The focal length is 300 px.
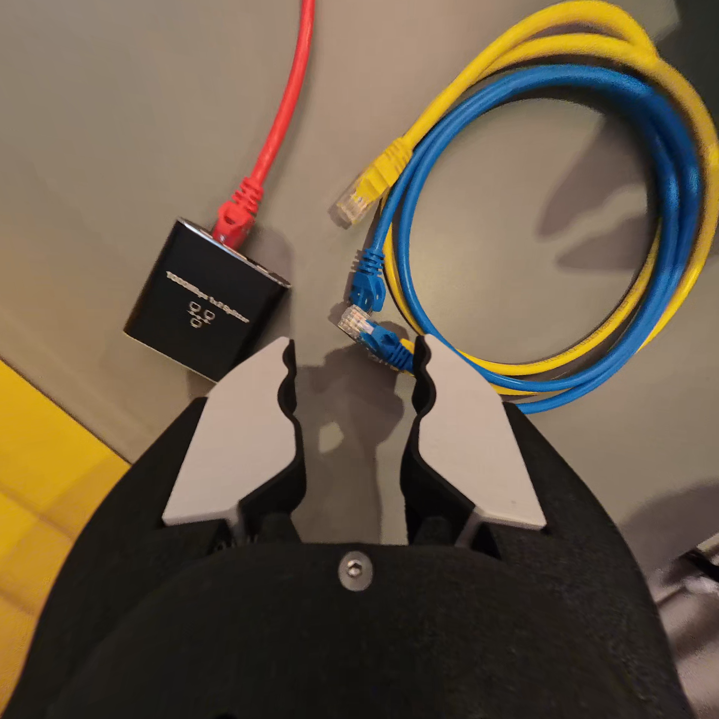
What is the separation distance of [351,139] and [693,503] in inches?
12.60

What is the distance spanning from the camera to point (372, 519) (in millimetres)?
195

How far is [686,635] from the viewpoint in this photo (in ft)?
0.820

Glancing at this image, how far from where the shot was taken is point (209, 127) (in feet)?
0.437

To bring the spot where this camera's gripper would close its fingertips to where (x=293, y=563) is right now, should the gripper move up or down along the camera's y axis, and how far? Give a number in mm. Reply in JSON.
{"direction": "down", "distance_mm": 42}

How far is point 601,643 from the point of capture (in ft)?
0.148

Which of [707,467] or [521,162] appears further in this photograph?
[707,467]

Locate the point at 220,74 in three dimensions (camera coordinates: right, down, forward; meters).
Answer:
(-0.059, -0.121, 0.129)

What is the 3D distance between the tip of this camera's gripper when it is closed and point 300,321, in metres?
0.035

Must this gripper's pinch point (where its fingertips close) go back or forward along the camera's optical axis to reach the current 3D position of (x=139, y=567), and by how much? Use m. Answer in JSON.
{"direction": "back", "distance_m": 0.091}

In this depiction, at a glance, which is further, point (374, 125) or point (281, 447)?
point (374, 125)

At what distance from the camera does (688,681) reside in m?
0.233

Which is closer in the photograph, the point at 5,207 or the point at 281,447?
the point at 281,447

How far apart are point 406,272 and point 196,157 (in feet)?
0.353

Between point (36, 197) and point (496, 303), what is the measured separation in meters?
0.225

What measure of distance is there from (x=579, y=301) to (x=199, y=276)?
19.4cm

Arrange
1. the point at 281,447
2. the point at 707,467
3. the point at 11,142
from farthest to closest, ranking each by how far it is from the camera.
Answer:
the point at 707,467
the point at 11,142
the point at 281,447

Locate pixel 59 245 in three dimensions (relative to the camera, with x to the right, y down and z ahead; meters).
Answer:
(-0.140, -0.053, 0.140)

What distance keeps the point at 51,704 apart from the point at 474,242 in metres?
0.185

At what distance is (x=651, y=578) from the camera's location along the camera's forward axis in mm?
278

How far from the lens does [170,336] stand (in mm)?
134

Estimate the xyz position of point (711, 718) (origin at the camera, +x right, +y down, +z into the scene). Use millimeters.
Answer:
(254, 259, 218)

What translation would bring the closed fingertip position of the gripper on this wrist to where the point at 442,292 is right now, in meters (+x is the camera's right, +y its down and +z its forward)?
(0.045, -0.027, 0.016)

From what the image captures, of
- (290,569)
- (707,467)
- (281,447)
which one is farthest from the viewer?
(707,467)

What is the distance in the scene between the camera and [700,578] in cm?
26.3

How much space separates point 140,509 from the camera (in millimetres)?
61

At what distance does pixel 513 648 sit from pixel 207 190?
0.586ft
